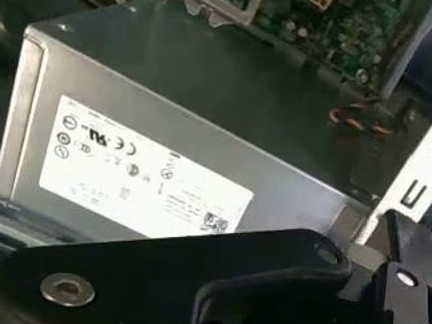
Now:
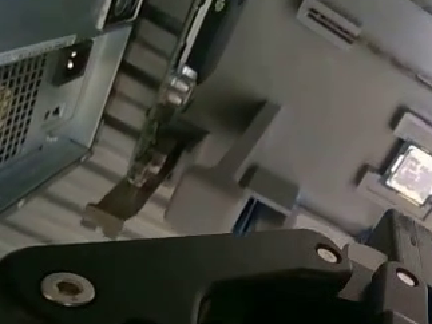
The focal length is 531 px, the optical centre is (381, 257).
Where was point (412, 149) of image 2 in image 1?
out of view
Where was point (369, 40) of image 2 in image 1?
out of view
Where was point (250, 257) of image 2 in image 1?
on the gripper
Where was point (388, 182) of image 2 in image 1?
out of view
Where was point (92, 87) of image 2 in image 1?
hidden
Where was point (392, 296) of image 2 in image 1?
on the gripper
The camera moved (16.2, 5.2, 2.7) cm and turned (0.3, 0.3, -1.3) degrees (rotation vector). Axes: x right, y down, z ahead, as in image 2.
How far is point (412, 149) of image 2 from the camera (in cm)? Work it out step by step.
In image 1: out of view, so can't triangulate
Depth ≈ 34.4 cm
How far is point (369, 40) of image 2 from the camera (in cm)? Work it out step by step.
In image 1: out of view, so can't triangulate
Depth ≈ 31.9 cm
